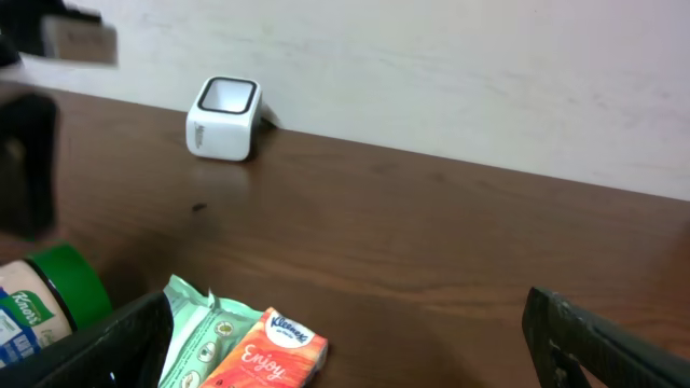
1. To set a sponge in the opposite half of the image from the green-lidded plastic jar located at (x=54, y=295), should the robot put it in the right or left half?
Right
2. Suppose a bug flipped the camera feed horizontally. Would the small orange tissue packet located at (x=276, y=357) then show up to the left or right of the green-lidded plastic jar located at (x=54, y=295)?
Left
